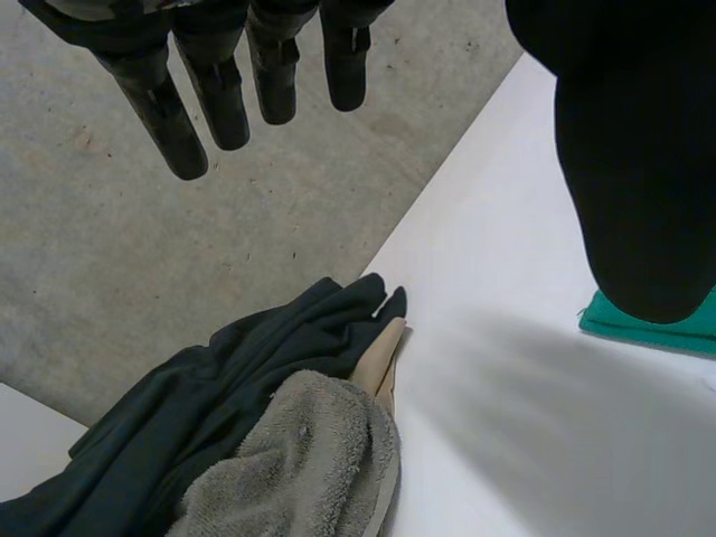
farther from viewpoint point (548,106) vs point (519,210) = Point (548,106).
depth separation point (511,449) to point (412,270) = 27.2 centimetres.
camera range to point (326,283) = 47.8 centimetres.
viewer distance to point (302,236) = 64.9 centimetres.
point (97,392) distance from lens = 60.8 centimetres.
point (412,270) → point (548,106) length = 22.7 centimetres.
